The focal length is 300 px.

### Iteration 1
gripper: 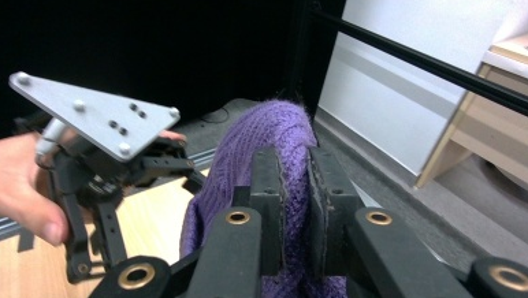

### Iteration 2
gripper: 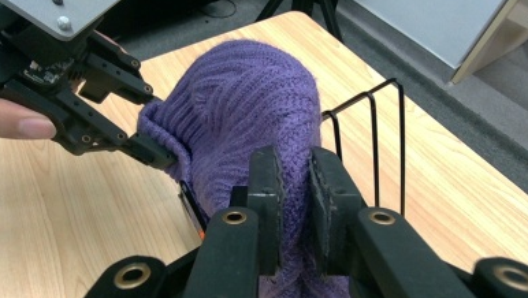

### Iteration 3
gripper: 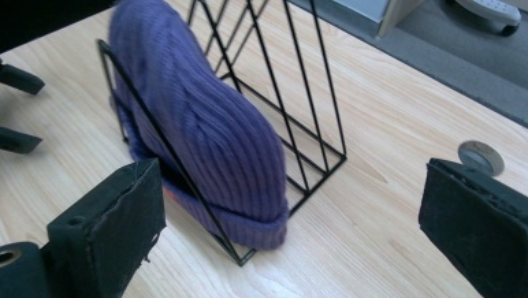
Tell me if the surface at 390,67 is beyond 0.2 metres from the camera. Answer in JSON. {"estimate": true}
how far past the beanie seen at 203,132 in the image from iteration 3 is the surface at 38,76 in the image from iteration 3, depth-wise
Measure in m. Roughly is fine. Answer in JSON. {"estimate_m": 0.2}
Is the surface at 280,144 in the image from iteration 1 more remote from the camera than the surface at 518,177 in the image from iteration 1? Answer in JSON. {"estimate": false}
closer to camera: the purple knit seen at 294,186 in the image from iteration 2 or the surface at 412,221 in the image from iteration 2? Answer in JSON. {"estimate": "purple knit seen at 294,186 in the image from iteration 2"}
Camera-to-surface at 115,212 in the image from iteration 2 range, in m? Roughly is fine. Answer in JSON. {"estimate_m": 0.3}
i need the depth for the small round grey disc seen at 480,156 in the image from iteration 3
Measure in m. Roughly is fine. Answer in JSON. {"estimate_m": 0.3}
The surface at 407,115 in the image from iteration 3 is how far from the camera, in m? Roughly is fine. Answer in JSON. {"estimate_m": 0.4}
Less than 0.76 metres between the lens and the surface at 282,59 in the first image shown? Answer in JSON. {"estimate": false}
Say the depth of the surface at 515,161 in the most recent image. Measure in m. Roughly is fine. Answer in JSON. {"estimate_m": 0.3}
